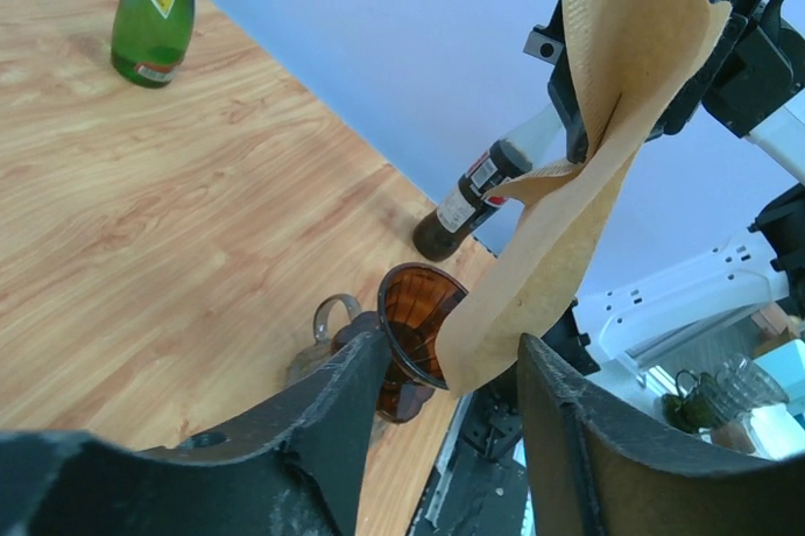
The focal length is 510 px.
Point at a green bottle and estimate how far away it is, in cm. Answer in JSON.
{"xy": [150, 40], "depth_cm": 51.1}
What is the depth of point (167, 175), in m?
0.508
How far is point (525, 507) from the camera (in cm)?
54.5
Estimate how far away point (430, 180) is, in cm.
85.2
